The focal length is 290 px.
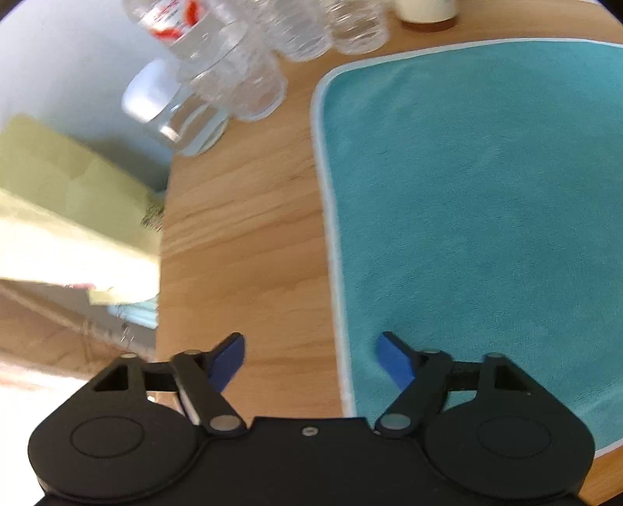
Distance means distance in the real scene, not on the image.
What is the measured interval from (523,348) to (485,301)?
41 mm

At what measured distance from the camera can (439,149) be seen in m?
0.190

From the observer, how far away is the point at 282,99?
10.61 inches

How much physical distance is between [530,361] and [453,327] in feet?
0.194

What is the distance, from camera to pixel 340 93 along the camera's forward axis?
236 millimetres

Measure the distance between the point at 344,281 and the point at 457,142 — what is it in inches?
5.35

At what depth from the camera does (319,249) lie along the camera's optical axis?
0.215 m

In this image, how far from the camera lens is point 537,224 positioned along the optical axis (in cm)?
14.9

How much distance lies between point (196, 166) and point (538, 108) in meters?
0.351

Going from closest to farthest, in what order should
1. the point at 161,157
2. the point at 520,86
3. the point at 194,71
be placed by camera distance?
the point at 520,86 → the point at 194,71 → the point at 161,157

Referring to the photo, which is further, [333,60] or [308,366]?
[333,60]

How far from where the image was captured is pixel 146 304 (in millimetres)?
433

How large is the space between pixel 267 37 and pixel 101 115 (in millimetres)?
290

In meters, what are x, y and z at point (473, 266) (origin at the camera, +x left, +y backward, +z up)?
(-0.103, -0.164, -0.004)

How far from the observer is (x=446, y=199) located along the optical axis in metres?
0.181

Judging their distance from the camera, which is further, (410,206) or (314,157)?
(314,157)

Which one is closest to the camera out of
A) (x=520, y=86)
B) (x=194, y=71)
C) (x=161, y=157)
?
(x=520, y=86)

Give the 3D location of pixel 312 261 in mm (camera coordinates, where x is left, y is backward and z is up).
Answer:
(0, -215, -1)

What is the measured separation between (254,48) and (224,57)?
0.099 ft

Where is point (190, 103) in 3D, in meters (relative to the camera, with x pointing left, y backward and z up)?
(0.121, -0.240, 0.157)

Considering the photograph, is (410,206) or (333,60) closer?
(410,206)

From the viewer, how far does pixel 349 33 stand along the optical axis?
8.78 inches

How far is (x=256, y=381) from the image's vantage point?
0.687 ft
